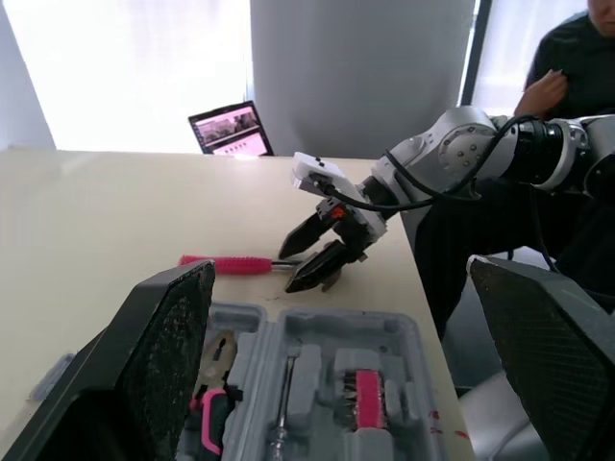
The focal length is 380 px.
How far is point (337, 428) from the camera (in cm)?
24.3
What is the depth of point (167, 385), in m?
0.070
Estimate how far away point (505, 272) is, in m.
0.085
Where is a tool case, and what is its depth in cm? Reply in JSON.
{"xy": [333, 343], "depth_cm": 30.4}
